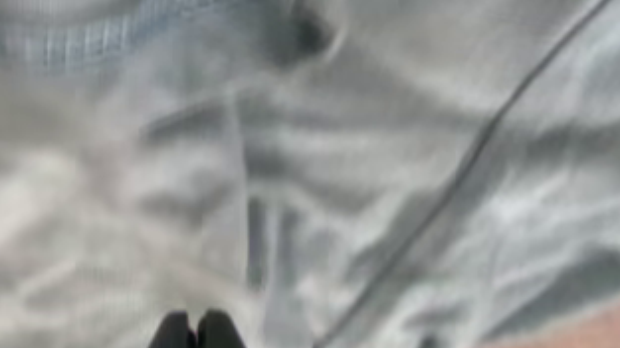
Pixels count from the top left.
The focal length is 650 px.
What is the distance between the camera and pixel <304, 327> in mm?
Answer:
150
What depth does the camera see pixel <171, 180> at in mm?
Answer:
127
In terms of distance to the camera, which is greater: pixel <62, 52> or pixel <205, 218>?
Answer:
pixel <205, 218>
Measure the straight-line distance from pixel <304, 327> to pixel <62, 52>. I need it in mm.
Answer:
82
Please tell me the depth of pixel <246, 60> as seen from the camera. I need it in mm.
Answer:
119
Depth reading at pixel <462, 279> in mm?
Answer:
153
